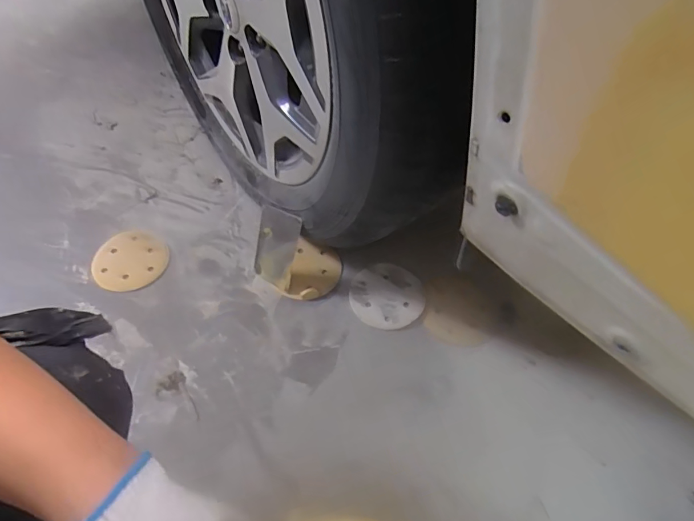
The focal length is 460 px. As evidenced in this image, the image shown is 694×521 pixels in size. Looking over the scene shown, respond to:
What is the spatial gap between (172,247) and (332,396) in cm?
37.0

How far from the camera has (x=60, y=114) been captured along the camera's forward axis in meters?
0.948

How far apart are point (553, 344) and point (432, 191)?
1.143 feet

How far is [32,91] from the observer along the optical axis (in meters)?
0.988

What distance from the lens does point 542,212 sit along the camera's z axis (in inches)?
11.81

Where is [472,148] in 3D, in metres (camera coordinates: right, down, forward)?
(0.089, -0.079, 0.324)

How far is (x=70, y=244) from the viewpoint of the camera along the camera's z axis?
2.529 feet

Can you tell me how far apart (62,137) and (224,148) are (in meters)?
0.385

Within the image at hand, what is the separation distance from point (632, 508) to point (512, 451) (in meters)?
0.148

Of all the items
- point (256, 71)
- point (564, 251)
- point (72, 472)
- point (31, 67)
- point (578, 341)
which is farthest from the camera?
point (31, 67)

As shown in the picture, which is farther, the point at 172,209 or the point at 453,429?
the point at 172,209

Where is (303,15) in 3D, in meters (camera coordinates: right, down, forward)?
(-0.040, -0.230, 0.430)

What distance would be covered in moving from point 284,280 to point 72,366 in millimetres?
383

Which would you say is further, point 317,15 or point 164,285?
point 164,285

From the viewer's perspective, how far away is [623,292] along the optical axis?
0.941 feet

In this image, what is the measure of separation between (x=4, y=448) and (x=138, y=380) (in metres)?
0.394

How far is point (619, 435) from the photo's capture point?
60.4 centimetres

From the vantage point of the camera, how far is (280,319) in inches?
27.66

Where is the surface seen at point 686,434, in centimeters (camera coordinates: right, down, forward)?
(45.1, 23.1, 60.7)

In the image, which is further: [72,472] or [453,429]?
[453,429]

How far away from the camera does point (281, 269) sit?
2.343 feet

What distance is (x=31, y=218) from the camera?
0.818m

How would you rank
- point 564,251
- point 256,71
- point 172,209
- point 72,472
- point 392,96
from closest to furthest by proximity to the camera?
1. point 72,472
2. point 564,251
3. point 392,96
4. point 256,71
5. point 172,209
